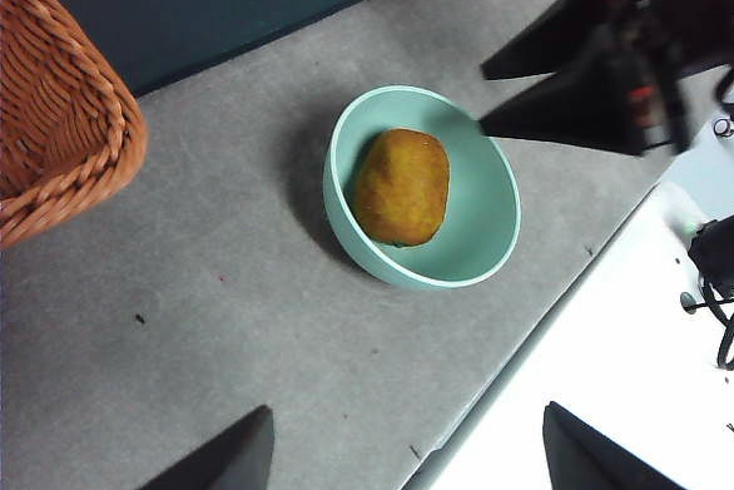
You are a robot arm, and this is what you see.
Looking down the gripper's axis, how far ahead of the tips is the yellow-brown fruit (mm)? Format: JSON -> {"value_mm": 210}
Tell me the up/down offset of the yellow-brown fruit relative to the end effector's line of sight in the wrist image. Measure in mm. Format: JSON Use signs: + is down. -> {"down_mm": -11}
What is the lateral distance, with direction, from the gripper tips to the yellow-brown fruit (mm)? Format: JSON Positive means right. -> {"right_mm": -6}
